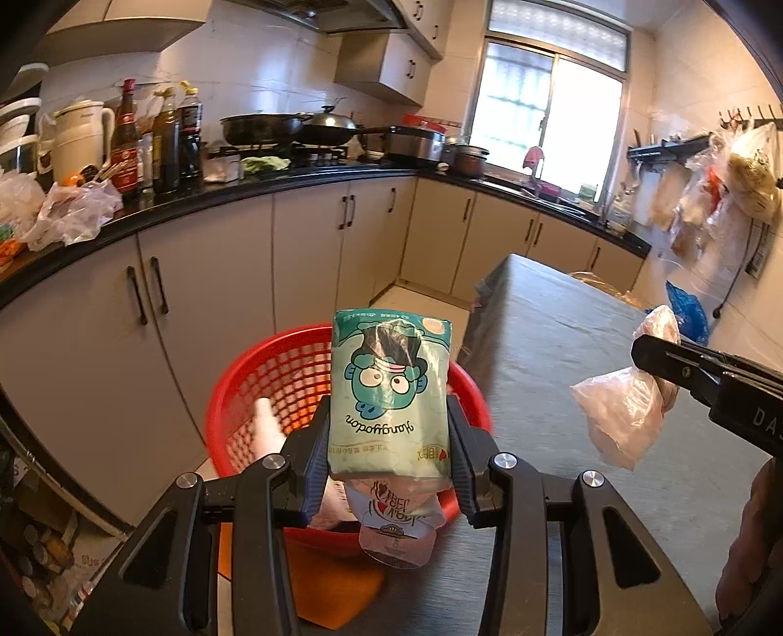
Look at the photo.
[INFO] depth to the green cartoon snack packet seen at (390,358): 11 cm
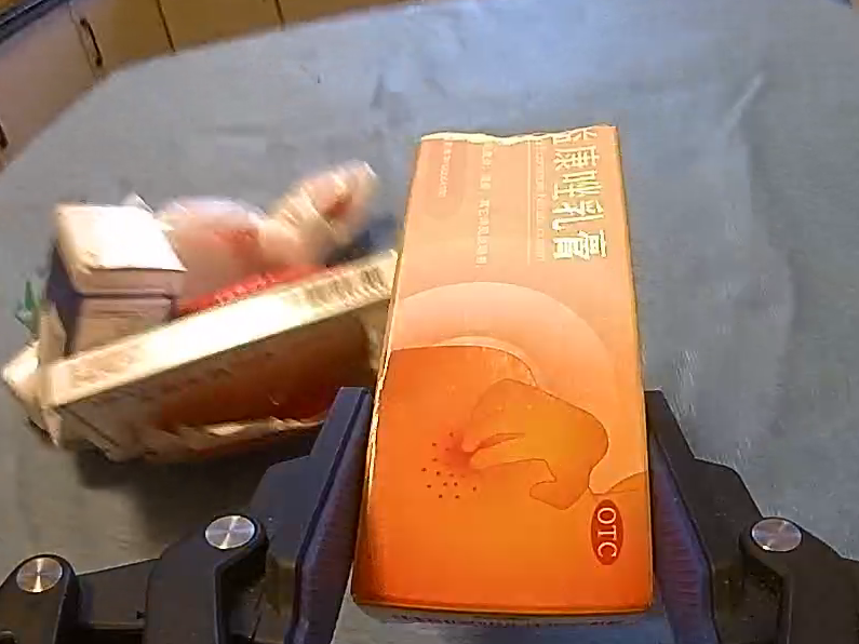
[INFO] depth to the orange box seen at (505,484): 10 cm
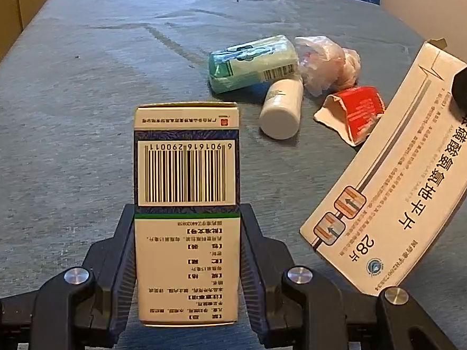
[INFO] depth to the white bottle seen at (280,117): 23 cm
